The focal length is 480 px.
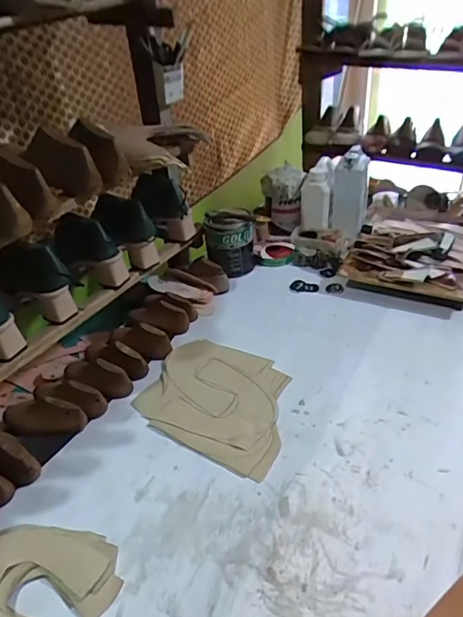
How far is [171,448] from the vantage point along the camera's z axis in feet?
2.394

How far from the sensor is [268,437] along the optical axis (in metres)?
0.735

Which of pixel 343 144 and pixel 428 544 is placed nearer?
pixel 428 544

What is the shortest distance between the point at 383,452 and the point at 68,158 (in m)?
0.663

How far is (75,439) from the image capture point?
2.527 ft

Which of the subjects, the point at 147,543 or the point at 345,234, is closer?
the point at 147,543

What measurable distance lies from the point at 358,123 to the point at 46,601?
1683 mm

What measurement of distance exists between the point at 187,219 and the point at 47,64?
47.0 centimetres

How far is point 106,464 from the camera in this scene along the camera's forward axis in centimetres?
72.0

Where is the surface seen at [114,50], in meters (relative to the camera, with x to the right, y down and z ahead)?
(-0.289, -0.637, 1.186)

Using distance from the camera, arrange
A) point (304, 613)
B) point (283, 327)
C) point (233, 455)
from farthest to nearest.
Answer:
point (283, 327), point (233, 455), point (304, 613)

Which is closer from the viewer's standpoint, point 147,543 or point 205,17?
point 147,543

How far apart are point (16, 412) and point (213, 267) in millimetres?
479

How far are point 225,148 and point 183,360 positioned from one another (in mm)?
1056

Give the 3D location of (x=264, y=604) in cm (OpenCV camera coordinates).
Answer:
(3.7, 33.7, 54.6)

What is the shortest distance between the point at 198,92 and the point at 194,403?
113.0 cm

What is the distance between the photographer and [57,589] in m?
0.573

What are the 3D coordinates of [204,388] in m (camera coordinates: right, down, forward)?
(-0.046, 0.137, 0.820)

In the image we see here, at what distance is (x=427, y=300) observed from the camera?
946 millimetres

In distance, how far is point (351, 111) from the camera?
1663 mm

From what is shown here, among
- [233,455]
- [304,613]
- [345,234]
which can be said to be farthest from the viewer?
[345,234]

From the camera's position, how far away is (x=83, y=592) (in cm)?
56.4

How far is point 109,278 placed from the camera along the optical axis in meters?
0.918
